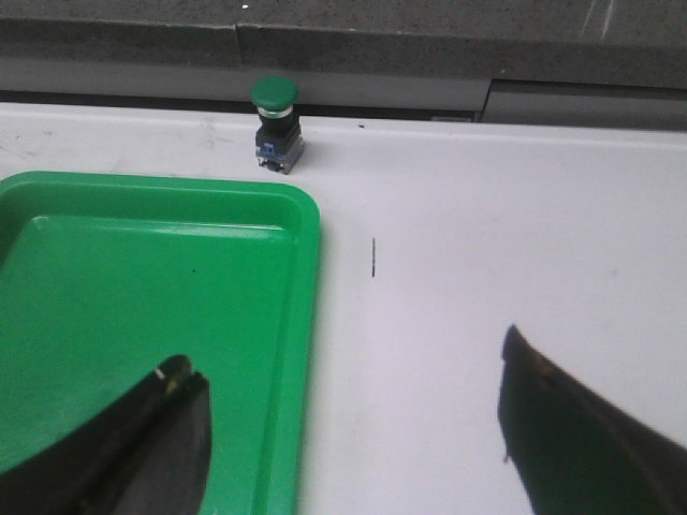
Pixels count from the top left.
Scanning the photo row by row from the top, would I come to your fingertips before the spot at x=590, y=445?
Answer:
yes
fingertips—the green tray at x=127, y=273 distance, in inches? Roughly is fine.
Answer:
13
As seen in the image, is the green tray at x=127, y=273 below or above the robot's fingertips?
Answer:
above
